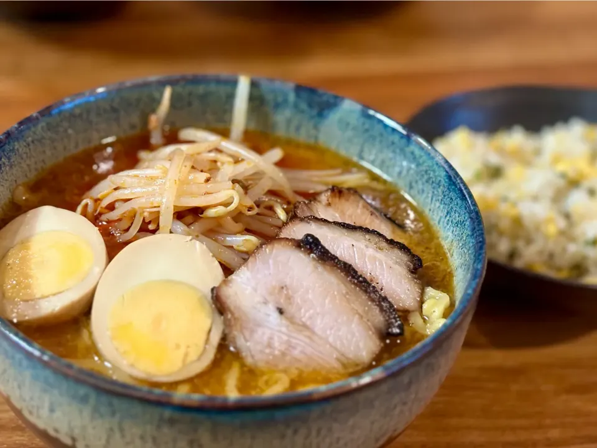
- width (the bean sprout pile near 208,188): 0.069 metres
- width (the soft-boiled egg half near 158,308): 0.042 metres
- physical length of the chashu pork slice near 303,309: 0.064 metres
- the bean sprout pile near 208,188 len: 0.109 metres
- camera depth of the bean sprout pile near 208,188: 0.348 metres
